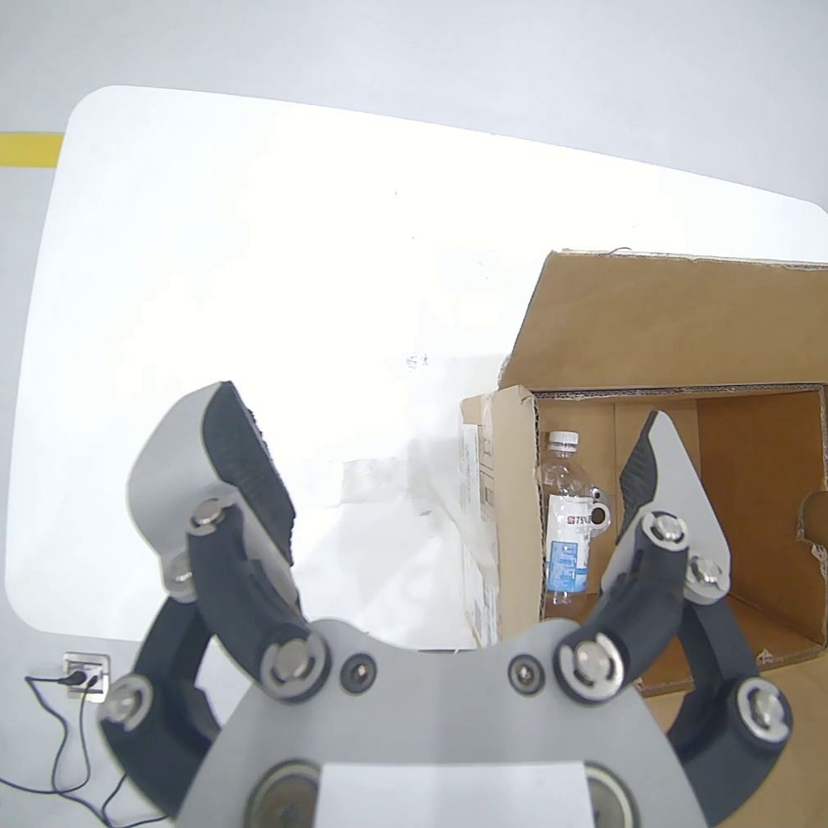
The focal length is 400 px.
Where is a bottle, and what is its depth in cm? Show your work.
Pixel: (576, 514)
Endpoints: (573, 432), (579, 604)
Apparent size = sqrt((579 - 573)^2 + (604 - 432)^2) = 172 px
Physical size ≈ 18.2 cm
Depth = focal length * physical size / apparent size = 400 * 18.2 / 172 = 42.3 cm
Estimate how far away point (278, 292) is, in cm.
42.1
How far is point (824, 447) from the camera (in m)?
0.331
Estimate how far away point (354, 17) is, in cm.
104.3
